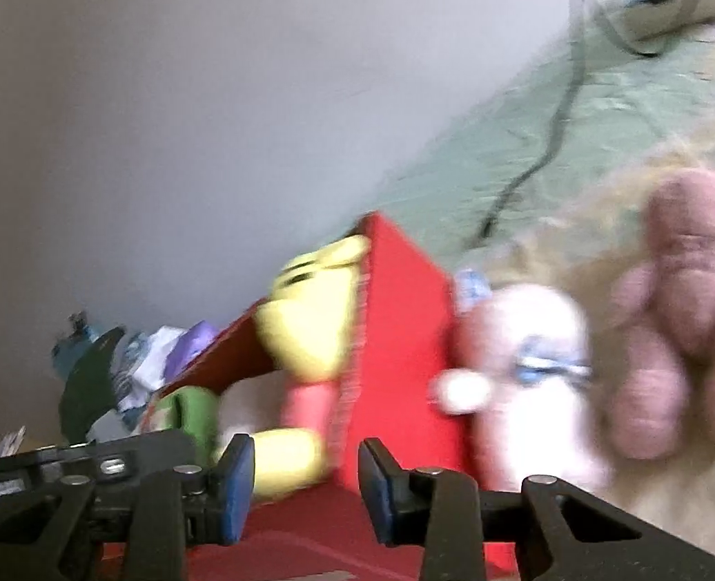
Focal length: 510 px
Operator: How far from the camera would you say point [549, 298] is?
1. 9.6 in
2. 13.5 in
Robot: 1
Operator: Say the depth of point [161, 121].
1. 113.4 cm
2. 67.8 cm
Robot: 2
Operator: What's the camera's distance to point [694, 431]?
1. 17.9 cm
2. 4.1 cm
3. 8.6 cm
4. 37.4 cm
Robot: 1
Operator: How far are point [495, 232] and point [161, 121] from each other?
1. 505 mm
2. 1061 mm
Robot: 1
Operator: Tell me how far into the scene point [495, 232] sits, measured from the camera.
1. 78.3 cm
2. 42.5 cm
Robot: 2
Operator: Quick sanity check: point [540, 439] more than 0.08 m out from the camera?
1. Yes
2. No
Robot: 1
